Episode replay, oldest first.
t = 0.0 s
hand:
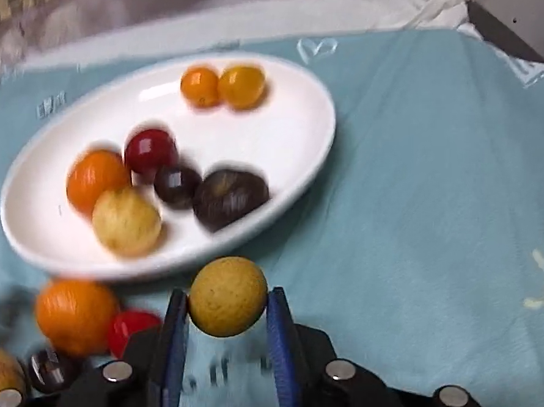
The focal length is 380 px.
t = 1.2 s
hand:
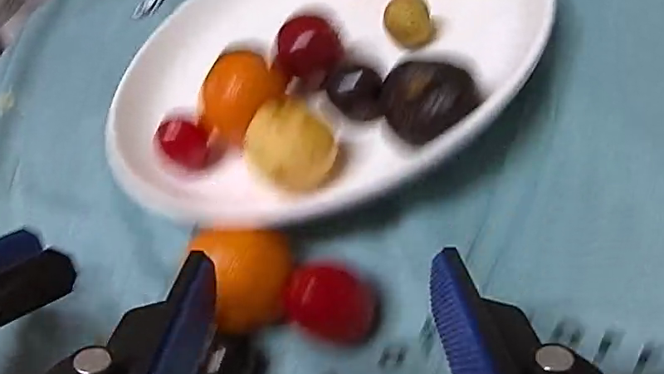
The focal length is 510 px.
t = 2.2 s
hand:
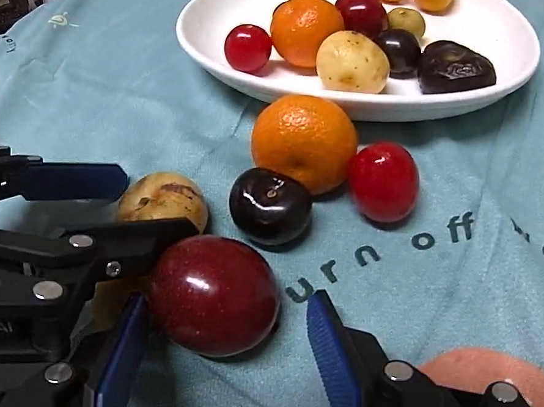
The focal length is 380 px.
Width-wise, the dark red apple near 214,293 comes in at 42 mm.
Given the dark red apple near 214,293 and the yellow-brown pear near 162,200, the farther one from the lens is the yellow-brown pear.
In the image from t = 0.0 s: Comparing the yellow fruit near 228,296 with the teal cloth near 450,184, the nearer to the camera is the yellow fruit.
